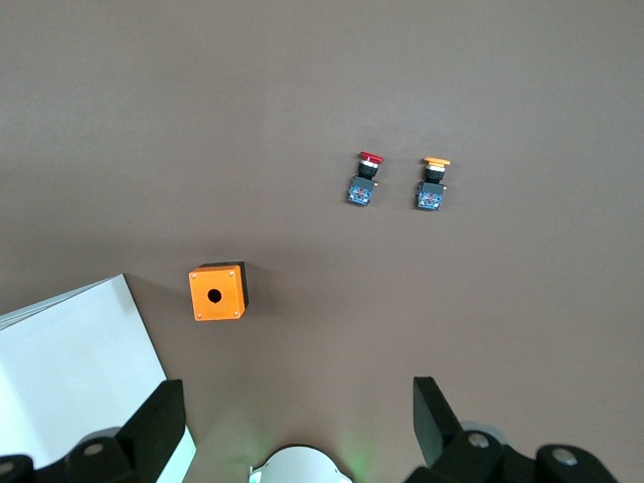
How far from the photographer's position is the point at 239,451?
0.71 m

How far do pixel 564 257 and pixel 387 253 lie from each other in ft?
0.93

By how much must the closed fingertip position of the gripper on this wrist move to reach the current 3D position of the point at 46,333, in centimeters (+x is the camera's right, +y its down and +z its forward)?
(-32.0, 4.8, 29.6)

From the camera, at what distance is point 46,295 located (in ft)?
2.19

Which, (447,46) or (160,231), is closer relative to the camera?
(447,46)

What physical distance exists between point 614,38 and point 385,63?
332mm

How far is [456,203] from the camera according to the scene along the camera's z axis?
24.20 inches

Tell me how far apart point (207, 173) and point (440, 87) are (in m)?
0.39

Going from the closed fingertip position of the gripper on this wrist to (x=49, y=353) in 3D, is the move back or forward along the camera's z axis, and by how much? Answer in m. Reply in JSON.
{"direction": "forward", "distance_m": 0.291}

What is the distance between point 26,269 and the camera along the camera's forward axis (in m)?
0.66

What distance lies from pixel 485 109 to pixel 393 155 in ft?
0.50

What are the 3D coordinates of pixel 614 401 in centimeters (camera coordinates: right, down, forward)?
(49.6, 27.2, 65.9)

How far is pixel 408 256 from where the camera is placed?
2.074 feet

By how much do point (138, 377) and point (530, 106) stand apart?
0.73 meters

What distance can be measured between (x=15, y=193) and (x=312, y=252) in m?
0.50

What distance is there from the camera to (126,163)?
62.5 centimetres

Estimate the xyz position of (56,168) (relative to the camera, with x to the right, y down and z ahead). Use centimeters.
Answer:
(-43.8, -12.2, 63.1)

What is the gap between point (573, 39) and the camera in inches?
22.32

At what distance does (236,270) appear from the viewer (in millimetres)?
599

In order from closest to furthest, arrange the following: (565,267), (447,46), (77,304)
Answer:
(77,304)
(447,46)
(565,267)

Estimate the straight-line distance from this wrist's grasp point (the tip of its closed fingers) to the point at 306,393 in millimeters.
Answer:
556

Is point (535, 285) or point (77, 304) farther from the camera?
point (535, 285)

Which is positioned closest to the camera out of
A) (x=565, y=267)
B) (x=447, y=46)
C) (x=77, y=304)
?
(x=77, y=304)

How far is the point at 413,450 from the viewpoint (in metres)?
0.69

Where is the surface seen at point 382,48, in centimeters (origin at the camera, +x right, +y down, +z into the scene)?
(8.8, -29.1, 58.0)

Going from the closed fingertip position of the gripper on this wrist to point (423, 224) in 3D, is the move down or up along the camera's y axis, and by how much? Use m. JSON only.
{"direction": "up", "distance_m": 0.089}
